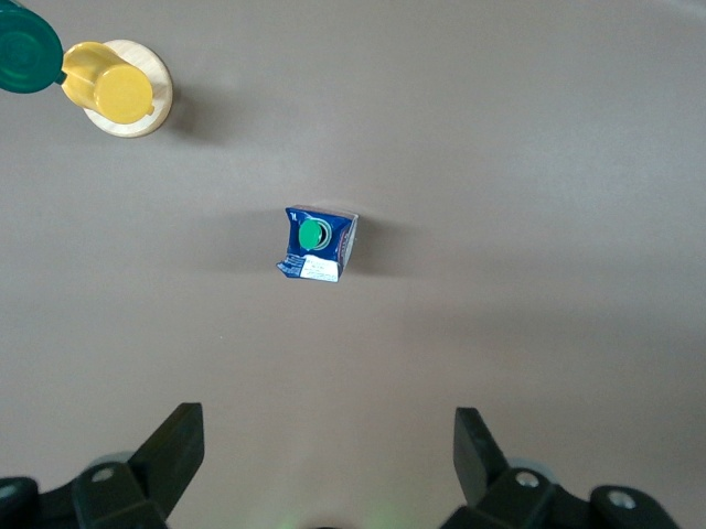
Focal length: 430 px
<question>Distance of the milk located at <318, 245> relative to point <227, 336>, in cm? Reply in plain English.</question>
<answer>Taking depth into account, point <227, 336> and the milk located at <318, 245> are 30.7 cm apart.</answer>
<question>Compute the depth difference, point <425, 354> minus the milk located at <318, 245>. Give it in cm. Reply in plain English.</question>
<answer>The range offset of point <425, 354> beyond the milk located at <318, 245> is 22.4 cm.</answer>
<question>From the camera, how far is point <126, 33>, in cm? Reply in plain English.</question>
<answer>Point <126, 33> lies at roughly 59.9 cm from the camera.</answer>
